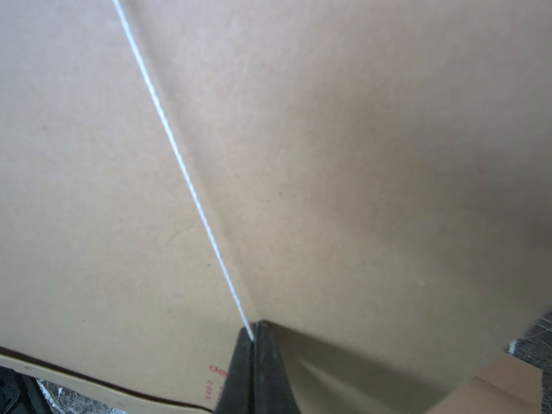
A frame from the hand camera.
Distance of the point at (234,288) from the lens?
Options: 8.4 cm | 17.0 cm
8.4 cm
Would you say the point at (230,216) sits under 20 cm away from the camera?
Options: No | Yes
Yes
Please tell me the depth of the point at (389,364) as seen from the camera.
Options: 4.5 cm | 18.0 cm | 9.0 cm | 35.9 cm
9.0 cm
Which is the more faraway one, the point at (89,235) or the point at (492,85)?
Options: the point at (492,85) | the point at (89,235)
the point at (89,235)
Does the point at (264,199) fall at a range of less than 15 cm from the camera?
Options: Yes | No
Yes
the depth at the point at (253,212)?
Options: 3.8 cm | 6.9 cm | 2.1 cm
6.9 cm
